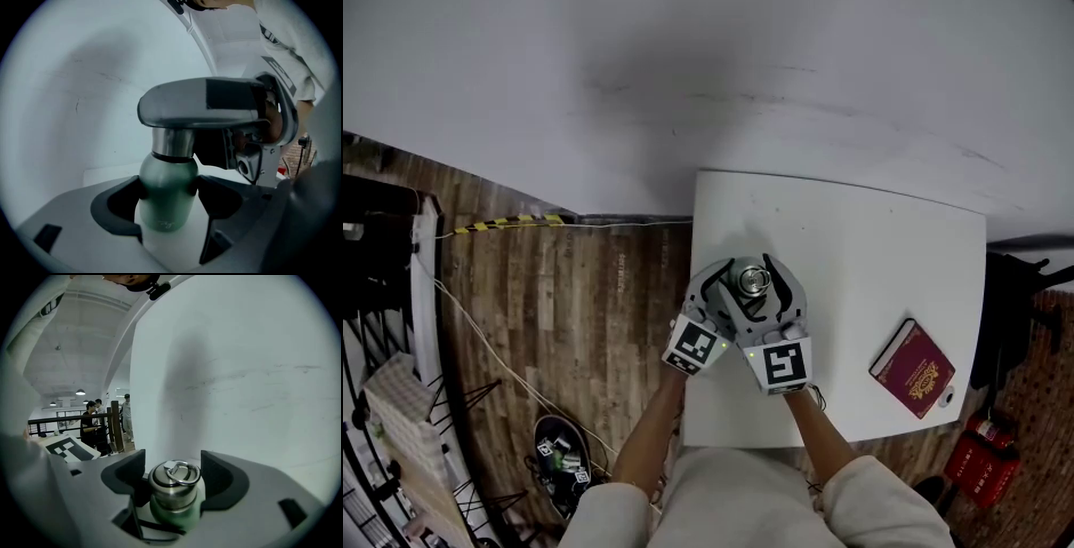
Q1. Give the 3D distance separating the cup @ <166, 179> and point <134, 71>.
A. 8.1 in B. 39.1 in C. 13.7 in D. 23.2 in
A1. C

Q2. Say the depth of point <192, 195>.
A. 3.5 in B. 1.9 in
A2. A

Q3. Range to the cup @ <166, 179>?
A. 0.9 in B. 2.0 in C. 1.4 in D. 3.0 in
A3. D

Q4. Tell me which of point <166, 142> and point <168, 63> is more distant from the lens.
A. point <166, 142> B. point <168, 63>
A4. B

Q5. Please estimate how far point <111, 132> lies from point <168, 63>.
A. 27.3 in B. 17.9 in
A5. B

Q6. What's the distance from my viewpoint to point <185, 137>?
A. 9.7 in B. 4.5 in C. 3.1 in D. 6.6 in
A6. C

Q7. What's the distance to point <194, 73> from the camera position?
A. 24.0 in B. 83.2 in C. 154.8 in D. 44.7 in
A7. A

